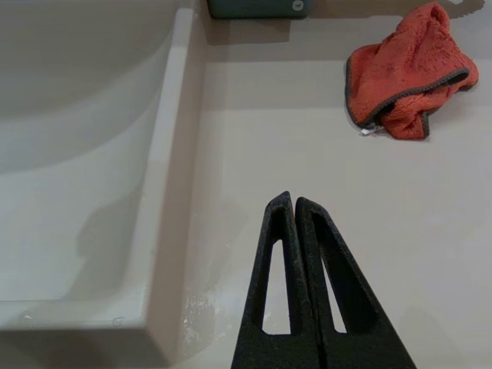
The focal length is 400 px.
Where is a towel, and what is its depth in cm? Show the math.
Pixel: (408, 71)
Endpoints: (352, 121), (458, 46)
Size in pixels = sqrt((458 - 352)^2 + (121 - 46)^2) = 130 px
Actual size: about 11.4 cm
Depth = focal length * actual size / size in pixels = 400 * 11.4 / 130 = 35.1 cm
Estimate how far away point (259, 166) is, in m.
0.326
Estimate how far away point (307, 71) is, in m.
0.395
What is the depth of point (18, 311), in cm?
19.3
